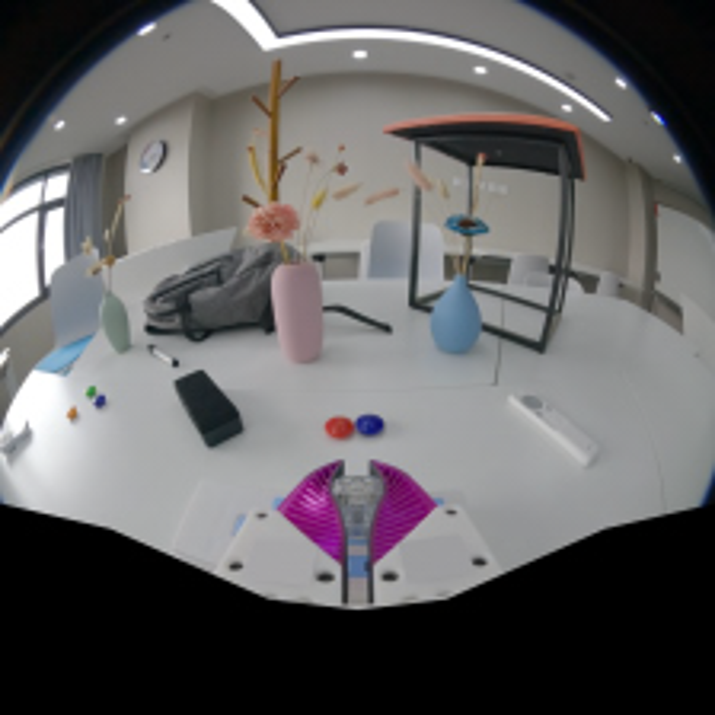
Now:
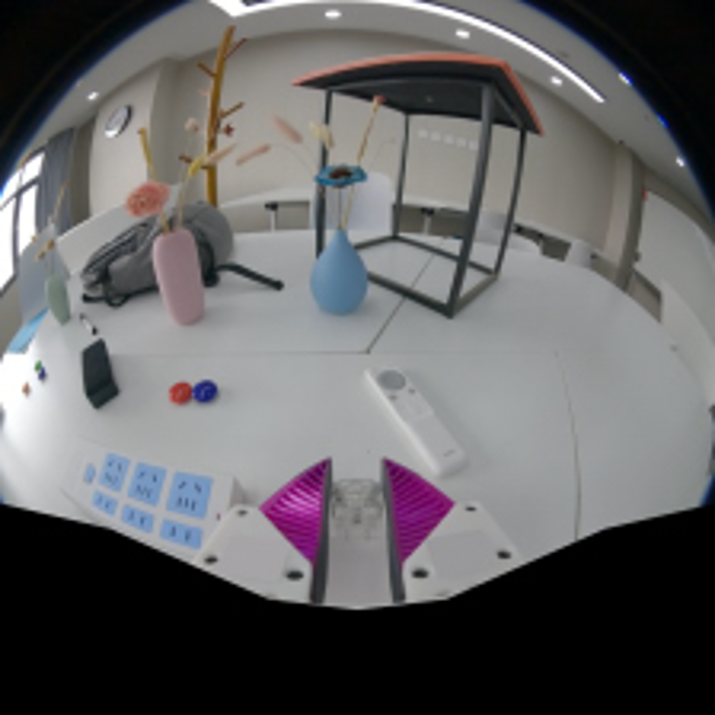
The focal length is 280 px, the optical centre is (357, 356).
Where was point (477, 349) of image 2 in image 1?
[571, 376]
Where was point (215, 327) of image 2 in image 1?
[341, 365]
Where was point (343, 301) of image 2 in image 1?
[462, 341]
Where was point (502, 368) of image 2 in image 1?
[593, 388]
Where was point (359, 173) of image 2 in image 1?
[481, 225]
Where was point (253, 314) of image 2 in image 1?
[376, 354]
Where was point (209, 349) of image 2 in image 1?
[346, 385]
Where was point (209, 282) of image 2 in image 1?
hidden
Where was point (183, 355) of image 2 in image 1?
[317, 391]
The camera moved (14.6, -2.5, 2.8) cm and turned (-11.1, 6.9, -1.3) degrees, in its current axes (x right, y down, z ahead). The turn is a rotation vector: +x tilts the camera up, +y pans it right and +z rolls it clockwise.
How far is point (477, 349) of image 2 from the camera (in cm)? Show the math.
Match in image 1: (571, 376)
Lens distortion: too large to triangulate
Depth by eye ≈ 39.8 cm
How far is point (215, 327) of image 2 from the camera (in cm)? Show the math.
Match in image 1: (341, 365)
Lens distortion: too large to triangulate
Depth by eye ≈ 39.8 cm
